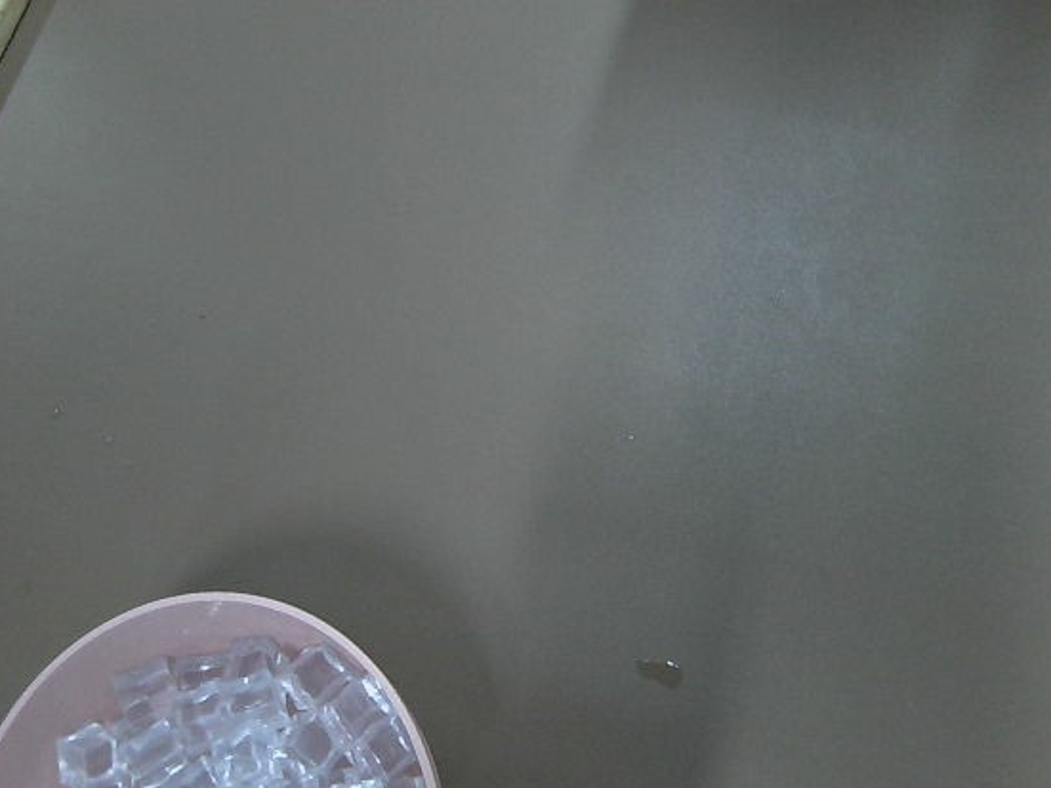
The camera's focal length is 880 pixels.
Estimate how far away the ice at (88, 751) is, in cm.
37.1
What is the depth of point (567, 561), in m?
0.43
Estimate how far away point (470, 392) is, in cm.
46.9
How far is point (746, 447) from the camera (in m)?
0.43
